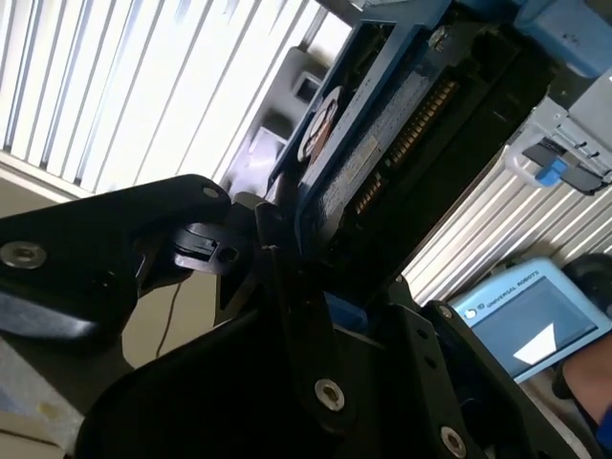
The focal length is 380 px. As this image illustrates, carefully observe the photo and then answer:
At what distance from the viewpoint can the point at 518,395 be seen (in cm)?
9.7

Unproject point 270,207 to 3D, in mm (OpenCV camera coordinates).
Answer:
(-11, -6, 126)

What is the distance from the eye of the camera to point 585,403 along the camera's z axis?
0.706 metres

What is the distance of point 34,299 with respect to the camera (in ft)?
0.208

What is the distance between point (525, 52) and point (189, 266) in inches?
3.99

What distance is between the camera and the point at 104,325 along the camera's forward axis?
67 millimetres

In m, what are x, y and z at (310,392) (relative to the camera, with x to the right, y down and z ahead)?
(0.001, 0.029, 0.067)

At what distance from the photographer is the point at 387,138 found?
107 mm

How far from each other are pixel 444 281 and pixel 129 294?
540 millimetres

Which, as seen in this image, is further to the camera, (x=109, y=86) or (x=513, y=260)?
(x=513, y=260)

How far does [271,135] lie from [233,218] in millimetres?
289

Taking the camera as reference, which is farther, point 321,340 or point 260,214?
point 260,214

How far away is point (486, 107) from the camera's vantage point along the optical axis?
93mm

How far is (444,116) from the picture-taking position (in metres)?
0.097

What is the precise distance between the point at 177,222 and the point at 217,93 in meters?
0.347

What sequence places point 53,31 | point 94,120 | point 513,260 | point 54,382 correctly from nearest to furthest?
point 54,382
point 53,31
point 94,120
point 513,260

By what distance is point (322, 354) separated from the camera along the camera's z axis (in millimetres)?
77

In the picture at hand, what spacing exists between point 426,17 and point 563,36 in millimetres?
39

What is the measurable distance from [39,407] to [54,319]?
0.047 ft

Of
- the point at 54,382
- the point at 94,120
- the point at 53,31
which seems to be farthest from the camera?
the point at 94,120

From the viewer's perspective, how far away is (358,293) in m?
0.117

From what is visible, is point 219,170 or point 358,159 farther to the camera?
point 219,170

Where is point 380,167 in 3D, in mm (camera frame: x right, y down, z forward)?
(21, -17, 107)
